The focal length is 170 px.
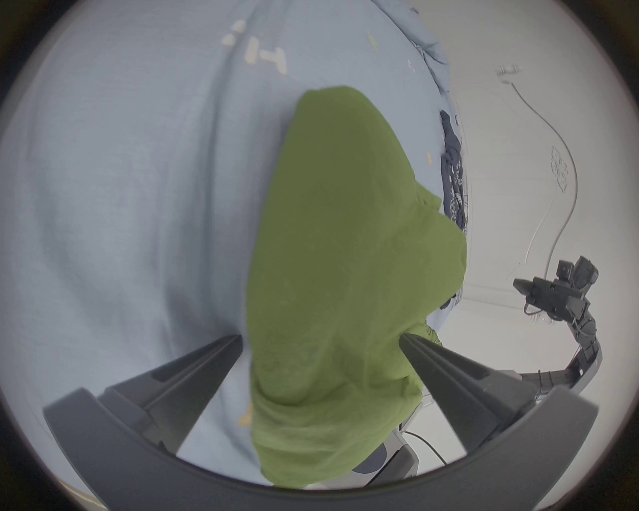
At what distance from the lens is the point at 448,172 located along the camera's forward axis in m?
0.363

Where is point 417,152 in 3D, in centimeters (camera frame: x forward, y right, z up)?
(22.4, 15.4, 16.2)

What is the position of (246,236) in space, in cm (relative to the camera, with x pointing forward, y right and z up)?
(8.2, -3.6, 0.9)

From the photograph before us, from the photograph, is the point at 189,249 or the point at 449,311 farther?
the point at 449,311

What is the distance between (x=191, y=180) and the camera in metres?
0.061

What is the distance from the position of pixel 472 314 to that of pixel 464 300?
8.5 centimetres

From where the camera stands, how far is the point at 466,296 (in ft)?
2.278

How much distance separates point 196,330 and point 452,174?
66.6 cm

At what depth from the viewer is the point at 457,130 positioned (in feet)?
2.111

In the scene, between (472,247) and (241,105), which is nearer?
(241,105)

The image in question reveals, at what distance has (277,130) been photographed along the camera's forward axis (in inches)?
3.28

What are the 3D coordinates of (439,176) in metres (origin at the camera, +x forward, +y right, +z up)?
(0.325, 0.277, 0.182)

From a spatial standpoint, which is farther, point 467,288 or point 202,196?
point 467,288

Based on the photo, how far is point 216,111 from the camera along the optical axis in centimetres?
6.1

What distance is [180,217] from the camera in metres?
0.060

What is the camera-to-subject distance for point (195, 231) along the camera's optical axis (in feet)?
0.214

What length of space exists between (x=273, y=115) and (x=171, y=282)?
0.102m

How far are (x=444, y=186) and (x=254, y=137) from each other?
44.8cm

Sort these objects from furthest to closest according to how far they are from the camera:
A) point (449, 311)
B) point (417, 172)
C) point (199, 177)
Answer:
point (449, 311) > point (417, 172) > point (199, 177)

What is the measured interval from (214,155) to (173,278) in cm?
5.9

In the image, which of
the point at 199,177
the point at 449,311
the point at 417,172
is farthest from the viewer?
the point at 449,311

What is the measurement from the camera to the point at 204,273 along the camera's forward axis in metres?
0.069

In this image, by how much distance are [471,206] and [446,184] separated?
1.842 ft
